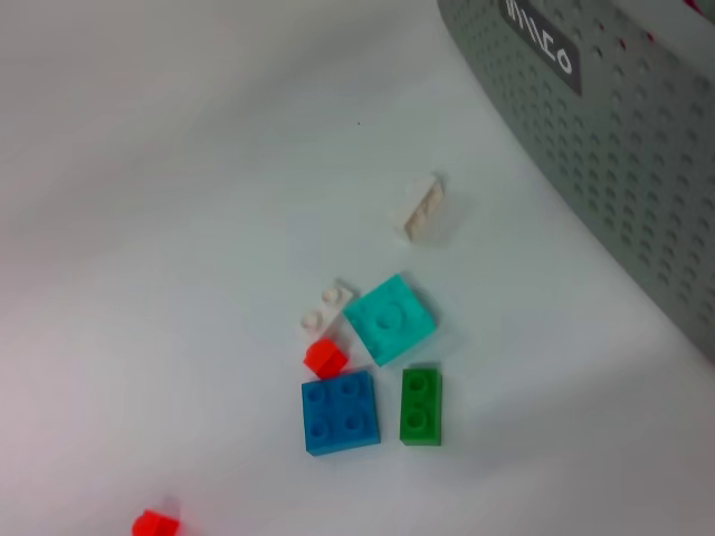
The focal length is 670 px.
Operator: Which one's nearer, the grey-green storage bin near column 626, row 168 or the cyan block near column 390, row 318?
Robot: In the depth comparison of the grey-green storage bin near column 626, row 168 and the cyan block near column 390, row 318, the closer one is the grey-green storage bin.
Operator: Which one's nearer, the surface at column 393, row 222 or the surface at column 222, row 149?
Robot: In the depth comparison of the surface at column 393, row 222 and the surface at column 222, row 149, the closer one is the surface at column 393, row 222.
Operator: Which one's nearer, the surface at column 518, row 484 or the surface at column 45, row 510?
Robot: In the depth comparison of the surface at column 518, row 484 and the surface at column 45, row 510, the closer one is the surface at column 518, row 484.
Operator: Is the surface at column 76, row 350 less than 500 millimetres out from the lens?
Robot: Yes.
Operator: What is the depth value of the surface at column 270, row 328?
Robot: The estimated depth of the surface at column 270, row 328 from the camera is 336 millimetres.
